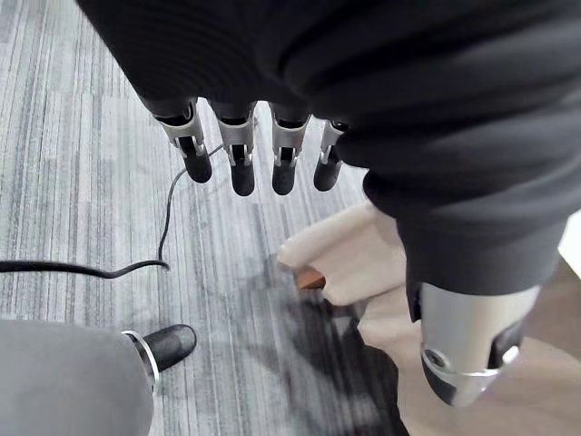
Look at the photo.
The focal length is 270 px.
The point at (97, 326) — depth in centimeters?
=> 53.2 cm
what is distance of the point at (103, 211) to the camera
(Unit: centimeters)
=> 59.9 cm
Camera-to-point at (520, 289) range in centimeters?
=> 6.3 cm
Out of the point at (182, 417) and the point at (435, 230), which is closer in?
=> the point at (435, 230)
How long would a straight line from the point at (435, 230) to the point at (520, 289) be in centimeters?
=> 2.4 cm
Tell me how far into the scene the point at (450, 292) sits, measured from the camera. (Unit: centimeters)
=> 7.2 cm
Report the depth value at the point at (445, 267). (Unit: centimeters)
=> 6.8 cm
